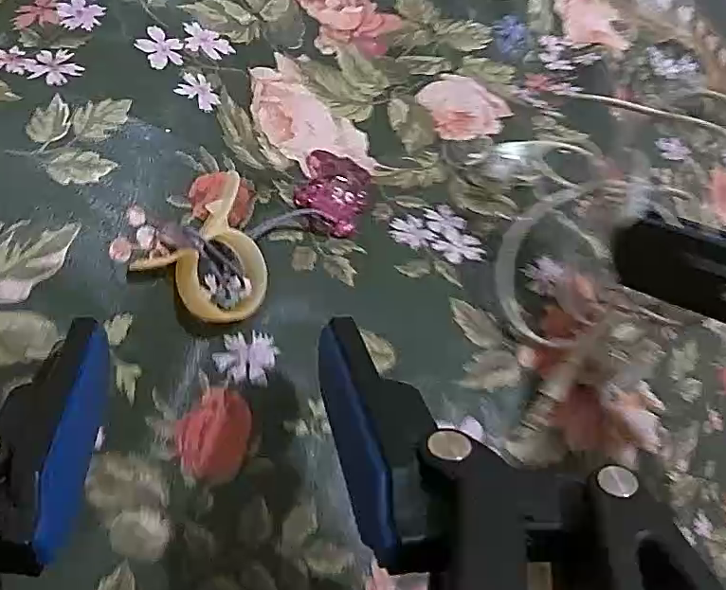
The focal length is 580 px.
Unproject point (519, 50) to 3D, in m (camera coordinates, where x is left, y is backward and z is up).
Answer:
(-0.078, -0.250, 0.109)

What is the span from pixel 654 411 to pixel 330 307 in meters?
0.151

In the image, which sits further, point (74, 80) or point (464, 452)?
point (74, 80)

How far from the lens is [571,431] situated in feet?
0.510

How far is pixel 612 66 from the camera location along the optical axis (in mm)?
268

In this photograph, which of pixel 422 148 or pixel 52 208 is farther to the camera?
pixel 422 148

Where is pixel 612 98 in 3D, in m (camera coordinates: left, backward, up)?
(-0.123, -0.248, 0.084)

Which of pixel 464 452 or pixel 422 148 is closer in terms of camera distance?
pixel 464 452

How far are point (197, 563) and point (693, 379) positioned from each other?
21.7 centimetres

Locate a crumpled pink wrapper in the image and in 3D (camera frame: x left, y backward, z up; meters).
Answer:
[332, 195], at (0.009, -0.174, 0.030)

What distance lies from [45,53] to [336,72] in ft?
0.350

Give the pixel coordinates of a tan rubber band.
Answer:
(219,274)

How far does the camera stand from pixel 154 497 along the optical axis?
0.120 metres

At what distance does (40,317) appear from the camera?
0.112 metres

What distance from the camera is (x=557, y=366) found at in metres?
0.163

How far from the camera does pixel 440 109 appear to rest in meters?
0.208

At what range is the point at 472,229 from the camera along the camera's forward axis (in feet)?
0.603

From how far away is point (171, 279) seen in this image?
133 mm

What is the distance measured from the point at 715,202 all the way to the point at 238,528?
29.9 cm
